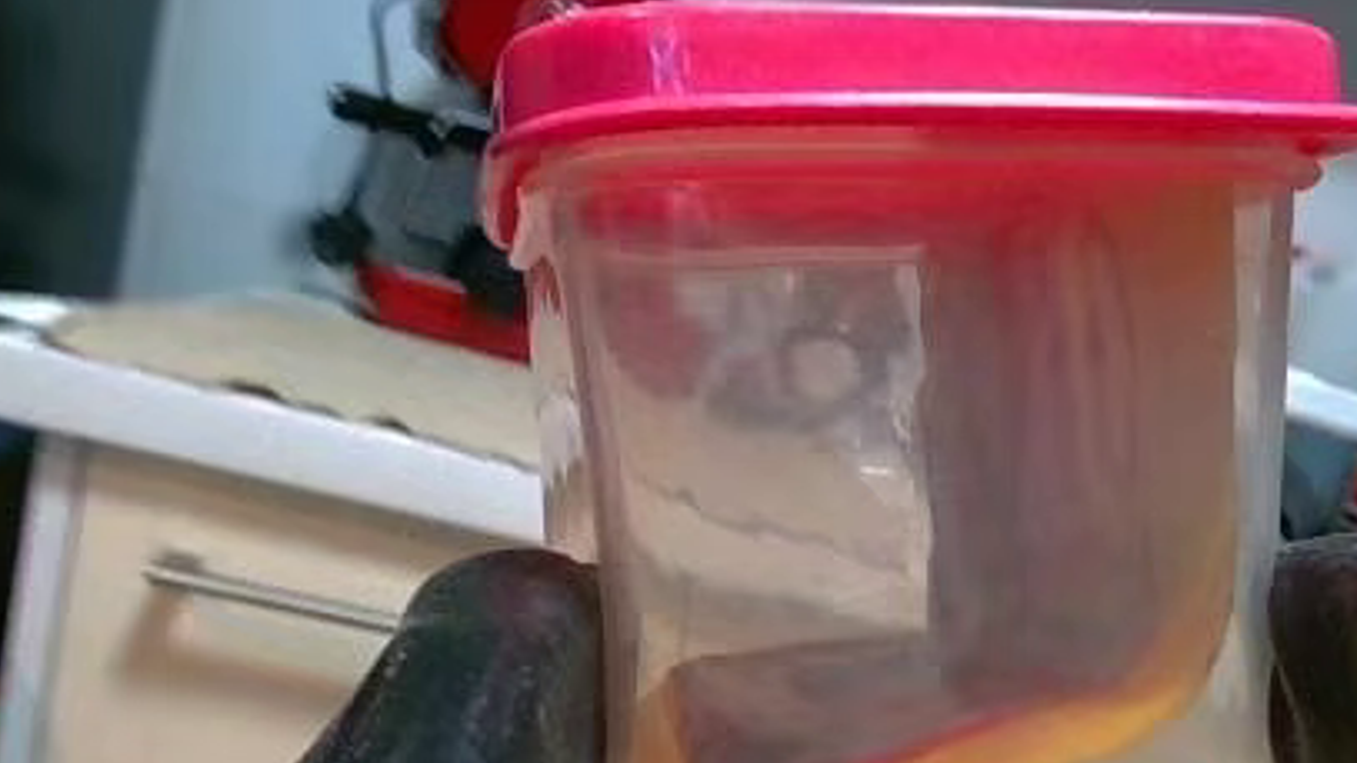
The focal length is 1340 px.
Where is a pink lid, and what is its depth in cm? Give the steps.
Position in the image: (918, 61)
Edge pixels: (496, 106), (1331, 56)
Size in the image = sqrt((1331 - 496)**2 + (106 - 56)**2) = 836 px
Real size ~ 5.7 cm
Distance = focal length * real size / size in the image = 1340 * 5.7 / 836 = 9.1 cm
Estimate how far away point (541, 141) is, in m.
0.085
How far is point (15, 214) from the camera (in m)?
0.889
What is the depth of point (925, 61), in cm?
8.6
